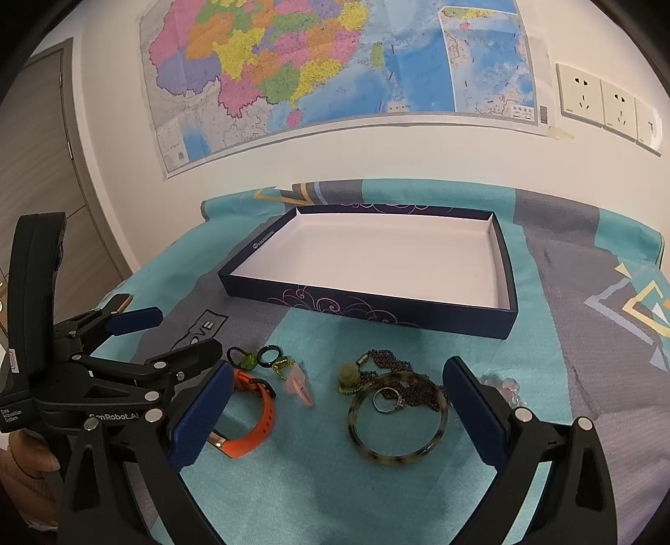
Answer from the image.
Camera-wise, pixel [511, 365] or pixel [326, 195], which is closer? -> Pixel [511, 365]
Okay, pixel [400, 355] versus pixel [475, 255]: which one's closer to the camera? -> Pixel [400, 355]
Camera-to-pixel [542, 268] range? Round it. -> 0.22 metres
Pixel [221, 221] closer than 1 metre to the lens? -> Yes
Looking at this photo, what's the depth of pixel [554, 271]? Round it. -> 0.21 metres
